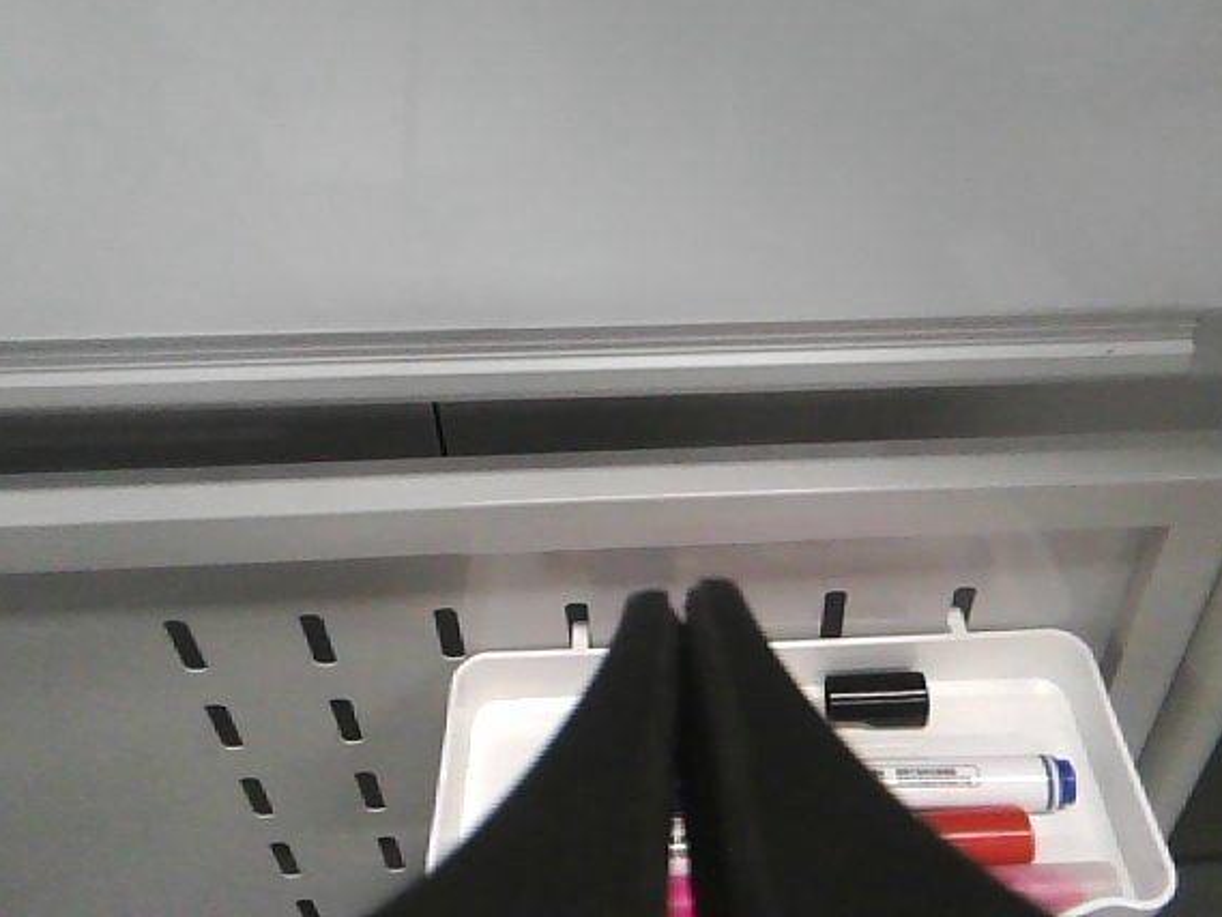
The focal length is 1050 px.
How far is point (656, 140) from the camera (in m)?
0.24
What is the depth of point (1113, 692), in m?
0.34
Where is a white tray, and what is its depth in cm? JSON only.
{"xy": [492, 735], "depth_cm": 32.4}
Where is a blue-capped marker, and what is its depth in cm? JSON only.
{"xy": [980, 772], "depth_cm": 31.3}
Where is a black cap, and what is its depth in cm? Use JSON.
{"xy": [875, 699], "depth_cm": 33.3}
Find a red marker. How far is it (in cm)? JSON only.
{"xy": [986, 832], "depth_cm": 29.8}
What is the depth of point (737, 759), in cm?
7.9
